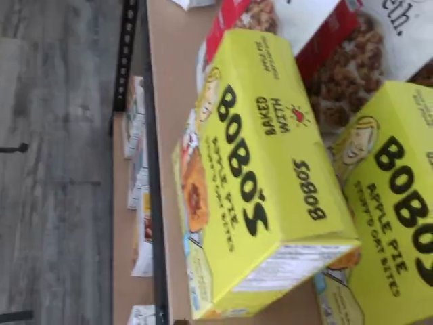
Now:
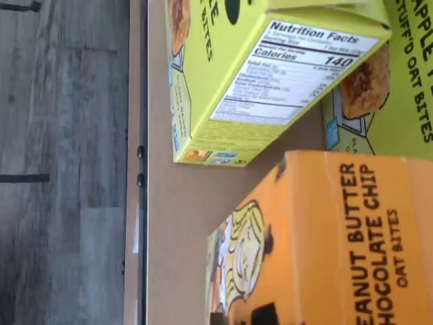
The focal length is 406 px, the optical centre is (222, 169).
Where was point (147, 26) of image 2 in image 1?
[161, 200]
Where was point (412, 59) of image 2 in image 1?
[374, 231]
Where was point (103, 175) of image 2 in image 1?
[88, 307]
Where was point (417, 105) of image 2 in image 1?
[384, 266]
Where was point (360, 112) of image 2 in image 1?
[340, 266]
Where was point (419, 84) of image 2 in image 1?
[382, 251]
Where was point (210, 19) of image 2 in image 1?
[230, 223]
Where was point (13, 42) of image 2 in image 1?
[0, 181]
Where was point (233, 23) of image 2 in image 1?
[253, 235]
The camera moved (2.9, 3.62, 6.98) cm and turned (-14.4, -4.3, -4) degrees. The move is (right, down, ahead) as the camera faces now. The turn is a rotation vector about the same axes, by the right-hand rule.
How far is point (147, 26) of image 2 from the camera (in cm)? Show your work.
Same point in image 1: (161, 200)
Lens distortion: small
With the camera's turn undone = (161, 200) rotated by (14.4, 4.3, 4) degrees = (193, 94)
Shift in y = 94 - 26 = 68 px
Pixels from centre = 94 - 169 = -75 px
Depth = (focal length * move down - pixels from centre * move ahead) / shift = (406 * 3.62 - (-75) * 6.98) / 68 = (1469.72 - (-523.5)) / 68 = 1993.22 / 68 = 29.3 cm
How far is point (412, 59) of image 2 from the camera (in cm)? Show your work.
Same point in image 1: (374, 231)
Lens distortion: small
With the camera's turn undone = (374, 231) rotated by (14.4, 4.3, 4) degrees = (407, 140)
Shift in y = 140 - 59 = 81 px
Pixels from centre = 140 - 169 = -29 px
Depth = (focal length * move down - pixels from centre * move ahead) / shift = (406 * 3.62 - (-29) * 6.98) / 81 = (1469.72 - (-202.42)) / 81 = 1672.14 / 81 = 20.6 cm
